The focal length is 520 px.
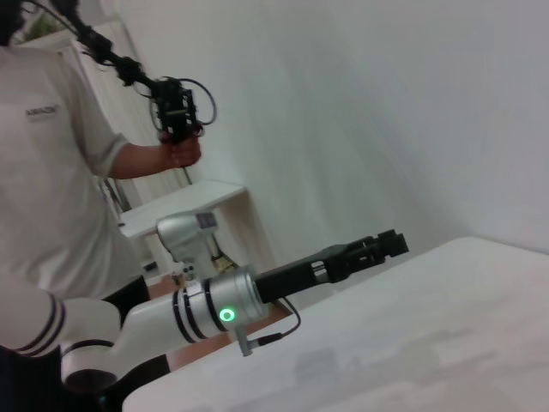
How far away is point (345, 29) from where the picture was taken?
3.124 feet

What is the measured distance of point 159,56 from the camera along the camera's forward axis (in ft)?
8.078

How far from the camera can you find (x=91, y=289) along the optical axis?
3.290 ft

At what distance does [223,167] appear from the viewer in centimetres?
217.2

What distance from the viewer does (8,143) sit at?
0.919m

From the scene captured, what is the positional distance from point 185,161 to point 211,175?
56.08 inches

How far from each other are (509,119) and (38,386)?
35.77 inches

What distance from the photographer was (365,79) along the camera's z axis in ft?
3.127

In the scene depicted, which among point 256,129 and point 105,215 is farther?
point 256,129

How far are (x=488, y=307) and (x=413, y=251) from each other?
1.309 feet

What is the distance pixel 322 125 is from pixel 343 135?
0.092m

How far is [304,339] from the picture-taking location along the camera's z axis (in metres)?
0.707

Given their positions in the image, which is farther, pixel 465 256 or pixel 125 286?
pixel 125 286

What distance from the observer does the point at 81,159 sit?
3.403 feet

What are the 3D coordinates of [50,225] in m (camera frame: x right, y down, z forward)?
(-0.422, 0.033, 0.962)

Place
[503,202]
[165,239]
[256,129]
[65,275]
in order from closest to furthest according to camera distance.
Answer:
[165,239]
[503,202]
[65,275]
[256,129]

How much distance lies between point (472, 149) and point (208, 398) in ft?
1.660

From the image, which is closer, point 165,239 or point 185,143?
point 165,239

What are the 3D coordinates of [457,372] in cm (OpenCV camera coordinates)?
(18.3, 17.0, 54.1)

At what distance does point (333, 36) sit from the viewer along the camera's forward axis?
100.0cm

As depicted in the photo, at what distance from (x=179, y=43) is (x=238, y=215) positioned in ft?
2.442

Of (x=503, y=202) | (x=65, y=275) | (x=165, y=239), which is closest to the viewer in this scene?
(x=165, y=239)

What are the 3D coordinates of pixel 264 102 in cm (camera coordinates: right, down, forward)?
(-4.4, -29.7, 147.2)
